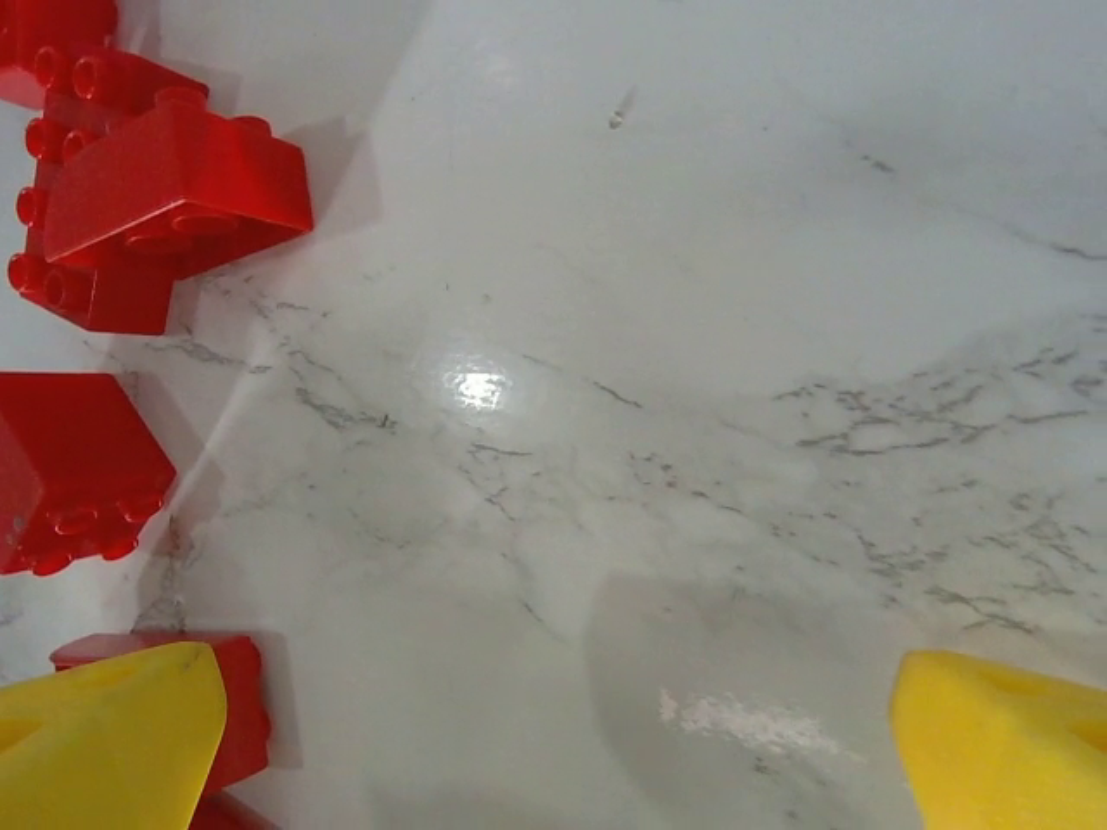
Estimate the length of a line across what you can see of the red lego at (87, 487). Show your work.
Physical size ≈ 4.8 cm
Endpoints: (87, 374), (87, 555)
Size in the image = 555 − 374 = 181 px
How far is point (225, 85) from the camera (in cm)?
16.2
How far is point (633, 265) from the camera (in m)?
0.119
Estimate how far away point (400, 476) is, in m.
0.144
